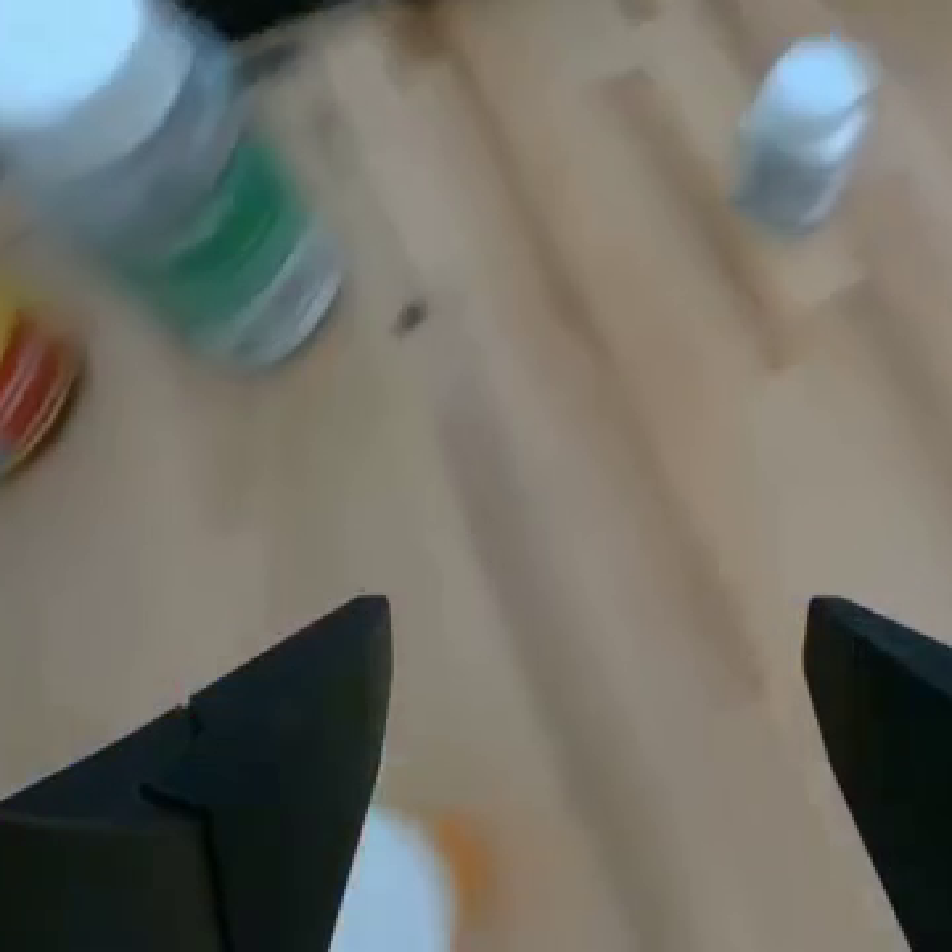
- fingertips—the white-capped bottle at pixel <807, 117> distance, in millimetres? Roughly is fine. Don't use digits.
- Three hundred thirty-eight millimetres.
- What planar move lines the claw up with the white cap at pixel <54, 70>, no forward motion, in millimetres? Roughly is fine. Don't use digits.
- Left: one hundred thirteen millimetres, up: seventy-five millimetres.
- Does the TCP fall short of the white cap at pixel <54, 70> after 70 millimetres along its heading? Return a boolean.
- True
